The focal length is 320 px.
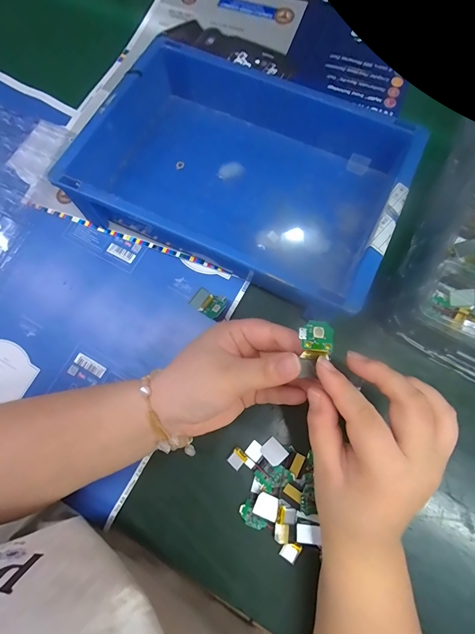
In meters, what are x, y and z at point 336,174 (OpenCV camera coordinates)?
(0.113, -0.161, 0.366)

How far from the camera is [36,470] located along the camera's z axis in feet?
0.792

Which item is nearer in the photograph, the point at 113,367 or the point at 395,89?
the point at 113,367

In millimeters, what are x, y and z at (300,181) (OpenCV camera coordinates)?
(70, -152, 362)

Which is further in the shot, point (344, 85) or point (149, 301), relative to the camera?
point (344, 85)

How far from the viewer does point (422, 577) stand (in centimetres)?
27.7

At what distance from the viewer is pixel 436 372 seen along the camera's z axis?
31.2 centimetres

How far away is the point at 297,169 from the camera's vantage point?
14.41 inches

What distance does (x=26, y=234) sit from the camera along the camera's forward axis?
0.359 m

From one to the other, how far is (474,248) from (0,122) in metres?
0.544

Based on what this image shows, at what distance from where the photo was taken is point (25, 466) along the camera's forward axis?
237 millimetres

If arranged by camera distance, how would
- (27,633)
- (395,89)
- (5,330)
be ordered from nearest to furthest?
(27,633), (5,330), (395,89)

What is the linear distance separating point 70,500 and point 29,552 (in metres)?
0.082

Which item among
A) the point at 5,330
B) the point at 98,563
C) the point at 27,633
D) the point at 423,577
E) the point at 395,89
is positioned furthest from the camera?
the point at 395,89

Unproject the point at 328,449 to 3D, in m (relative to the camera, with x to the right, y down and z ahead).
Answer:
(0.058, 0.085, 0.207)

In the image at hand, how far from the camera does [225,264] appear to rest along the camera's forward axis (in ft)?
1.102

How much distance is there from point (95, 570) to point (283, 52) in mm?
593

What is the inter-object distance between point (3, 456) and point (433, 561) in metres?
0.358

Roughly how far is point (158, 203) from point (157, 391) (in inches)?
7.78

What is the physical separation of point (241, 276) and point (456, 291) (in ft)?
0.644

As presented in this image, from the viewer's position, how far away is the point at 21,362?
1.082 feet

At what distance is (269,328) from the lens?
0.783ft

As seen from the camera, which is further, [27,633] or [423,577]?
[423,577]
